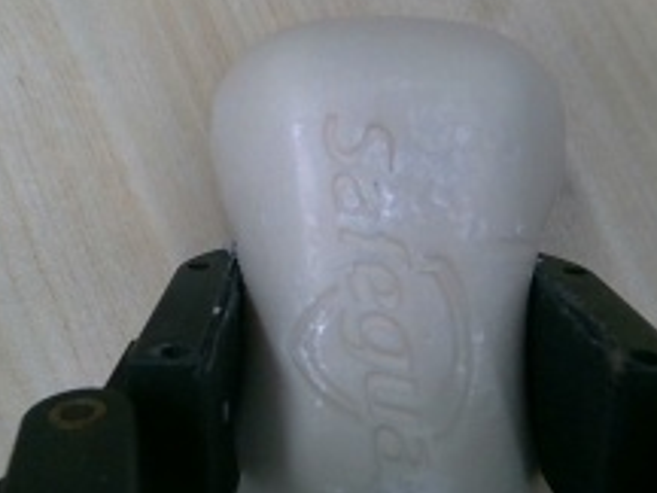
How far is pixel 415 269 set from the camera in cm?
7.3

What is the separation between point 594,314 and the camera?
0.245ft

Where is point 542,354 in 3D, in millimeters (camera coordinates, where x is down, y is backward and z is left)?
(13, -82, -26)

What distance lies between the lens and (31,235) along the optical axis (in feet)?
0.427

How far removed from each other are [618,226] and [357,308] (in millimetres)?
84

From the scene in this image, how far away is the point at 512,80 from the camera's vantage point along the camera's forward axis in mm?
77

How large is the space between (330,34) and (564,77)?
0.243ft

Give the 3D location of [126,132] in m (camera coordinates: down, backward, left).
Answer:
(-0.023, -0.131, 0.041)

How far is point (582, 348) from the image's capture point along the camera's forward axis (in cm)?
7.3

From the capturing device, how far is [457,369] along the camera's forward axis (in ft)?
0.238

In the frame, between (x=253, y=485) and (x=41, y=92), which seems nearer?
(x=253, y=485)

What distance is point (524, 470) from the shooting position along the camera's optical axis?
3.05 inches

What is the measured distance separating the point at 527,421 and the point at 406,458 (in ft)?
0.064

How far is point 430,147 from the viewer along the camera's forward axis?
2.91 inches

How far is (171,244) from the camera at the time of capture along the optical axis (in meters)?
0.131

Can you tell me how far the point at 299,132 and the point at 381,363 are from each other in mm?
27

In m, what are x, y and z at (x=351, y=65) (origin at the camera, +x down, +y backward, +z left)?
(-0.021, -0.076, -0.003)

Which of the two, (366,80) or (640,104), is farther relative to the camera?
(640,104)

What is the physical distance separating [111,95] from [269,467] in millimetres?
87

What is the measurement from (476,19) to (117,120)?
2.96 inches
